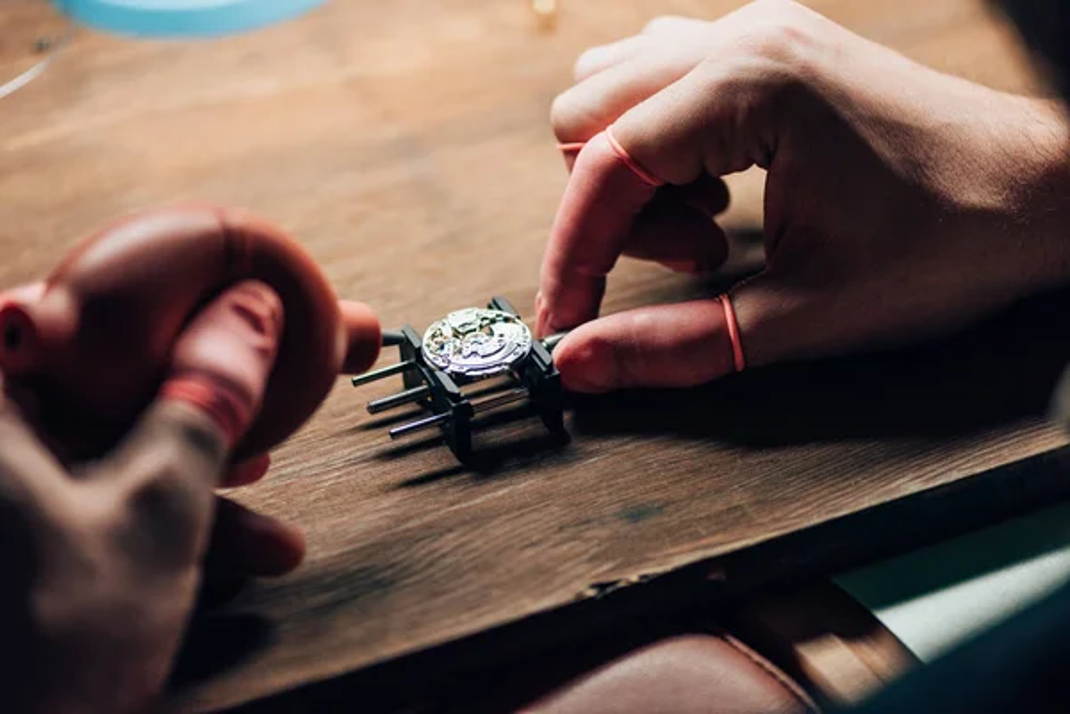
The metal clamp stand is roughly 3.9cm across.
